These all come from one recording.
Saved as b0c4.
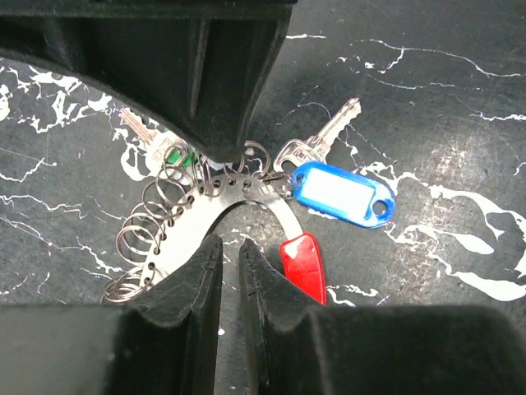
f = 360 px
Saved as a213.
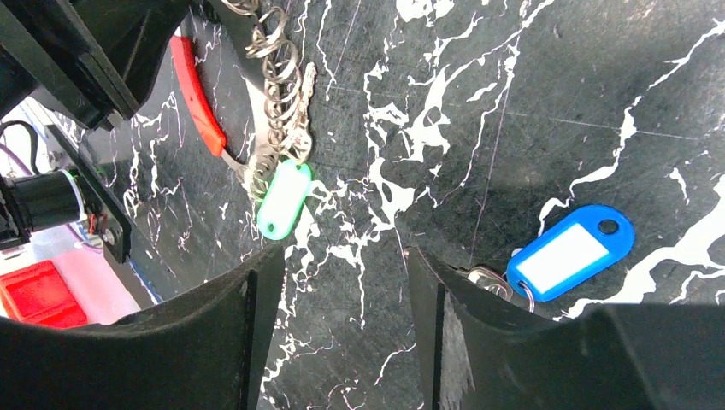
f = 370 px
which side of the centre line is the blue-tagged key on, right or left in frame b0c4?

Right

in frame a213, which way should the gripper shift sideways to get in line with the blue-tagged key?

Right

